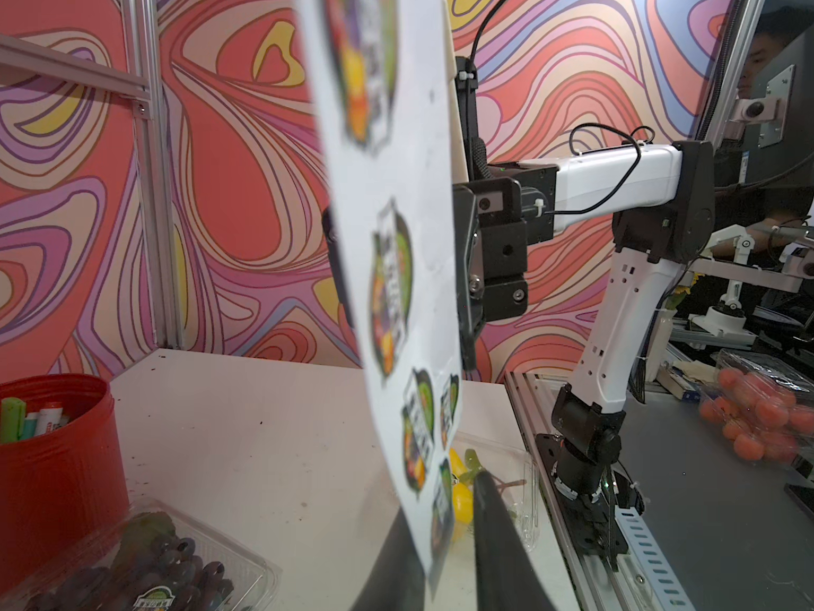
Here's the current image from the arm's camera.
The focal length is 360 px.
<question>Is the gripper going to be short of the red pen cup even after moving 85 millimeters in the direction it points?
[1] No
[2] Yes</question>
<answer>2</answer>
<question>If the gripper were to line up with the red pen cup, would it shift left or right?
[1] right
[2] left</question>
<answer>2</answer>
